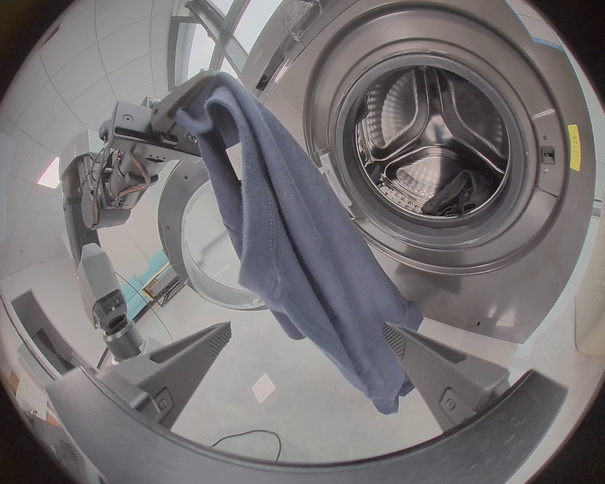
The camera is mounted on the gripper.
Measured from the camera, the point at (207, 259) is 34.3 centimeters away.
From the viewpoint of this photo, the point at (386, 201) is 35.8 centimeters away.
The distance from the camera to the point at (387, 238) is 35.2 centimeters.
